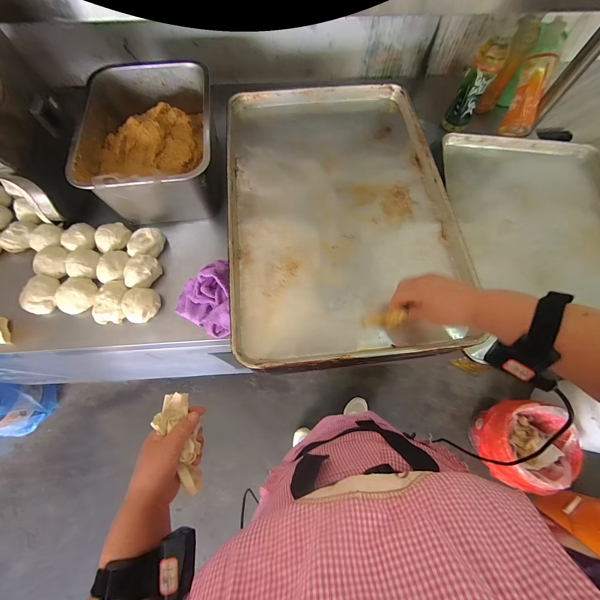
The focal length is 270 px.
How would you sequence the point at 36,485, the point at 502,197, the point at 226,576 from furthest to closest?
1. the point at 36,485
2. the point at 502,197
3. the point at 226,576

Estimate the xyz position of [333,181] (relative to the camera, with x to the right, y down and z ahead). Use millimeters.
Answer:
(68, -242, 550)

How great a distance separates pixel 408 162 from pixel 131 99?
2.184 feet

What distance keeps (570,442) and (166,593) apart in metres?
1.364

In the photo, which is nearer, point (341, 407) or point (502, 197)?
point (502, 197)

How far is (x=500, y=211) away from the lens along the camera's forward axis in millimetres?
637

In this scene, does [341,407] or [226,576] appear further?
[341,407]

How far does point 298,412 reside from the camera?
1247 mm

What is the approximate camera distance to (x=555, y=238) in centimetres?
59.8

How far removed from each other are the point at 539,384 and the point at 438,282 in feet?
0.547

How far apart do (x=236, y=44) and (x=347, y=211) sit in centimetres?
66.8

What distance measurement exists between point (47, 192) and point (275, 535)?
0.738 m

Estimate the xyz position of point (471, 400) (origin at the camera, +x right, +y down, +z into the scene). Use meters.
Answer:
(0.793, 0.462, 1.240)

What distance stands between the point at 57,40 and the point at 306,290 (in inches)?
39.31

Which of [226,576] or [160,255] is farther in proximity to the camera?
[160,255]

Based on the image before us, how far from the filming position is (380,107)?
1.998 ft

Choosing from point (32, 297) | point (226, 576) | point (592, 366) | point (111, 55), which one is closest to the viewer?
point (226, 576)

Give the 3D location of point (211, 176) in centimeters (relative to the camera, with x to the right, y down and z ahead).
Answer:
(-20.3, -28.1, 61.4)

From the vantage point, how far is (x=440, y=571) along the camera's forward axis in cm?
16.4

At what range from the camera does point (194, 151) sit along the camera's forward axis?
1.956ft

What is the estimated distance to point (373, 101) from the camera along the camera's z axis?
61.3 centimetres

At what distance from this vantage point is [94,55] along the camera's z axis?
74.8 cm

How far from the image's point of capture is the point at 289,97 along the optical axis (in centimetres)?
60.9
